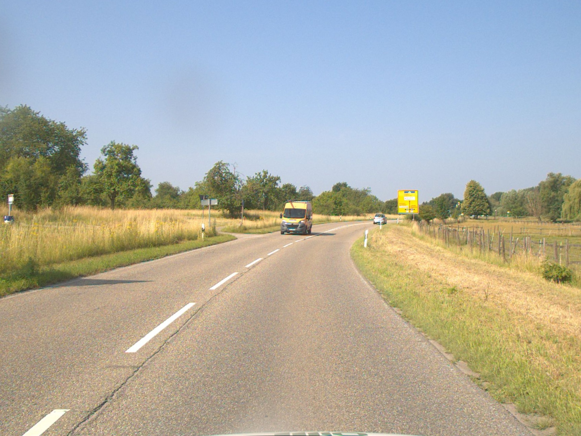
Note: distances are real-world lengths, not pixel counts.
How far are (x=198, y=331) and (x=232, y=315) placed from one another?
4.76 ft

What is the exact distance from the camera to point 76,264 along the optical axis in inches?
609

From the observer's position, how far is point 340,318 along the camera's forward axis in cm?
901

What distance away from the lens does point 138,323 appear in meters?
8.35

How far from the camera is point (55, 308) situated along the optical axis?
9661 millimetres

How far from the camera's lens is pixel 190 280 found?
14281 mm

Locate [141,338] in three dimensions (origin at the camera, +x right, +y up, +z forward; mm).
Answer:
(-1852, -1425, 7304)

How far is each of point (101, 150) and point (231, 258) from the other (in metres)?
48.3

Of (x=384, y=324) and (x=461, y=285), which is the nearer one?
(x=384, y=324)

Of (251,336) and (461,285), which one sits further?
(461,285)

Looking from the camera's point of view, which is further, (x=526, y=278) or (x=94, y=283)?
(x=526, y=278)

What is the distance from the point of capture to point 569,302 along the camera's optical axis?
13291 mm

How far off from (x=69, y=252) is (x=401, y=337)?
14.2m

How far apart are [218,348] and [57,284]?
7.58 meters

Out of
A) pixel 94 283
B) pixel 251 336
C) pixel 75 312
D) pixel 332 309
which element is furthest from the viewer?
pixel 94 283

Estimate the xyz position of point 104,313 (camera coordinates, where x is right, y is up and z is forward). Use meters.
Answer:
(-2.92, -1.42, 9.21)

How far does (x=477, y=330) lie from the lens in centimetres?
768

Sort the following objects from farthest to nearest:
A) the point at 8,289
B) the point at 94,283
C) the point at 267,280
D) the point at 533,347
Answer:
the point at 267,280 → the point at 94,283 → the point at 8,289 → the point at 533,347

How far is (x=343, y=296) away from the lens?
462 inches

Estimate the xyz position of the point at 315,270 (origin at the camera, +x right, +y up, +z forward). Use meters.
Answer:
(0.76, -1.50, 17.76)

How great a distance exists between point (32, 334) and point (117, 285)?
5634 millimetres

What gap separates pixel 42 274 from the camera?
13.4 m

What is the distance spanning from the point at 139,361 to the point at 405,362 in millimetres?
2870
